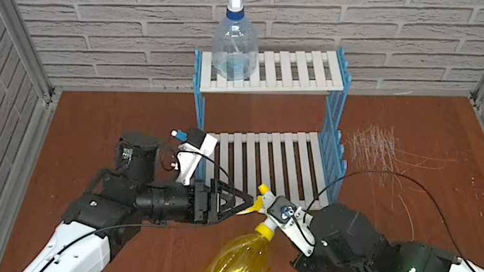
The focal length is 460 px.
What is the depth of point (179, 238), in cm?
95.8
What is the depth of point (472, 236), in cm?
97.2
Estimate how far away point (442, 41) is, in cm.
114.8
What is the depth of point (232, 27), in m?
0.80
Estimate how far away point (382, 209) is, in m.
1.01
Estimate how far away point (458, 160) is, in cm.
109.9
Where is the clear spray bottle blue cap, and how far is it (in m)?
(235, 47), 0.888 m
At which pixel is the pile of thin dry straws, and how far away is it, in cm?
(385, 162), 109.4 cm
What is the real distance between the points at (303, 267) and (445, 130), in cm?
69.1
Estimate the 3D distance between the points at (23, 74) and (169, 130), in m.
0.66
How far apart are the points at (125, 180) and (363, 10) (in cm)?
73.4
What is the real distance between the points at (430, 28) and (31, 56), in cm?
99.5
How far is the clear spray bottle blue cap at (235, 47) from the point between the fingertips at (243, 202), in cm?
31.8
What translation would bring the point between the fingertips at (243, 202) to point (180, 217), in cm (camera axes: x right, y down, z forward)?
-9.4, 1.4, -6.1
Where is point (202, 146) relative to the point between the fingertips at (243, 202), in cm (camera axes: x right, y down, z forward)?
-6.4, -9.1, -2.9
